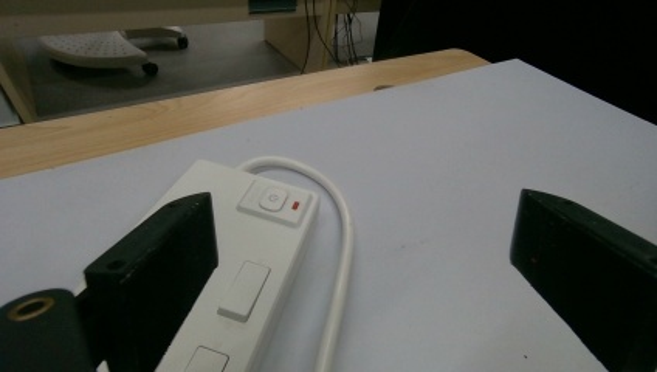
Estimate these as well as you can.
Q: Relative to the camera, is point (419, 87) nearer than point (484, 278)?
A: No
Q: Is point (264, 48) further away from the camera than point (502, 352)?
A: Yes
Q: Does point (412, 298) sit beyond the 0.11 meters mark from the camera?
A: Yes
Q: Seen from the camera, which is farther off, point (31, 22) or point (484, 161)?
A: Point (31, 22)
Q: I'm wondering how far point (502, 352) is from point (412, 298). No need to be exact.
A: Around 0.05 meters
